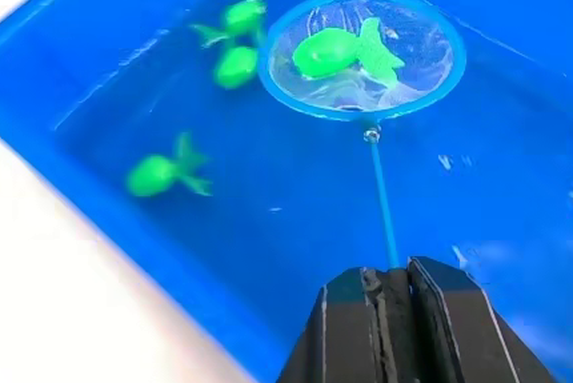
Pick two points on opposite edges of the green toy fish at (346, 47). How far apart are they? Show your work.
Physical size ≈ 3.5 cm
Endpoints: (300, 42), (393, 53)
Size in pixels = √((393 - 300)² + (53 - 42)²) = 94 px
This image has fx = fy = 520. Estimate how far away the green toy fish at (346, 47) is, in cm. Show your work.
Depth = focal length · physical size / size in pixels = 520 · 3.5 / 94 = 19.4 cm
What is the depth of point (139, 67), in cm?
25.4
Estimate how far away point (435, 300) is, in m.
0.072
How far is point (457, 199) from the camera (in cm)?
22.1
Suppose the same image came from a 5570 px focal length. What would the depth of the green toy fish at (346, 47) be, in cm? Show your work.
Depth = focal length · physical size / size in pixels = 5570 · 3.5 / 94 = 207.4 cm
